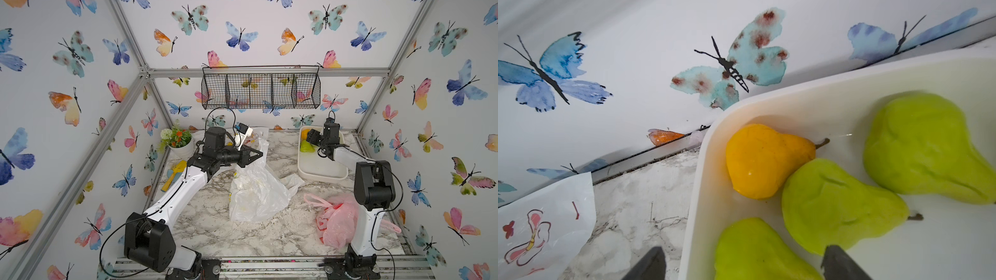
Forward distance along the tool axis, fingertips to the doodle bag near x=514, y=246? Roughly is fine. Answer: 13 cm
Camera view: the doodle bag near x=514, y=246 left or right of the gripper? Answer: left
